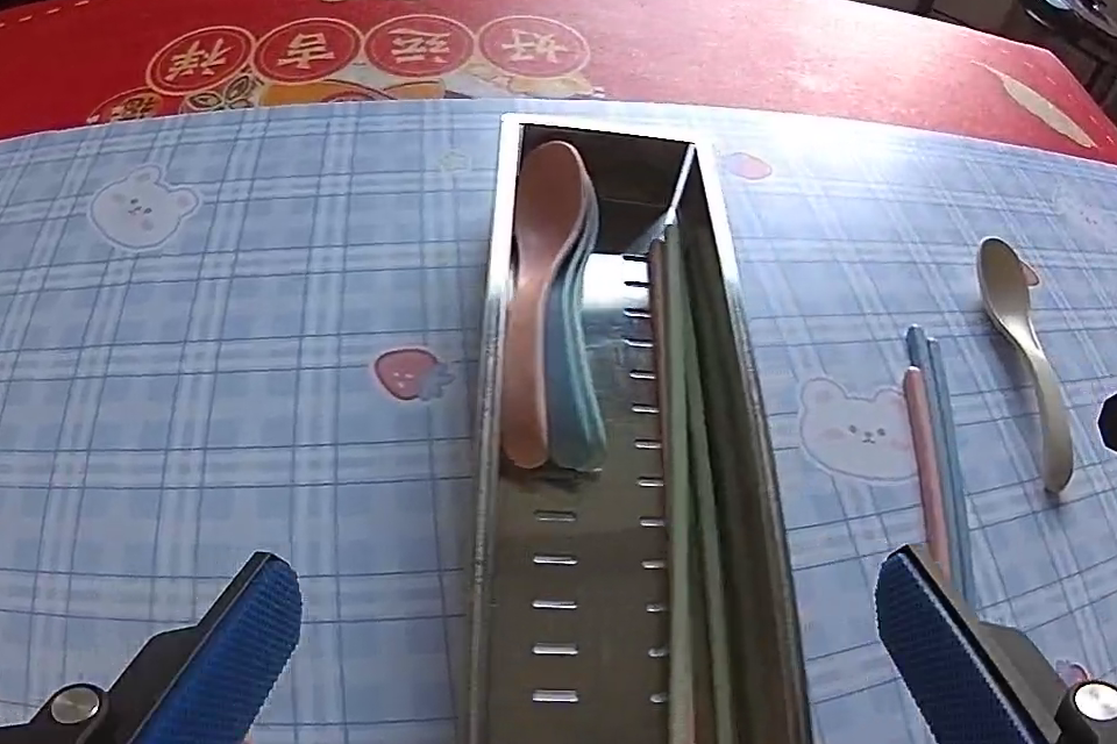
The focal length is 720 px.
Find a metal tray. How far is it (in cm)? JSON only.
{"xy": [566, 680], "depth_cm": 21.2}
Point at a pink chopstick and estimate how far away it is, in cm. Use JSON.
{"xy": [915, 376], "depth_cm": 30.4}
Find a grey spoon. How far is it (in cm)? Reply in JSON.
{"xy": [998, 271], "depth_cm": 34.6}
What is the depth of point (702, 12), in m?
0.502
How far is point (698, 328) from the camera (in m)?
0.291
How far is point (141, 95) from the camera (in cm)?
35.7
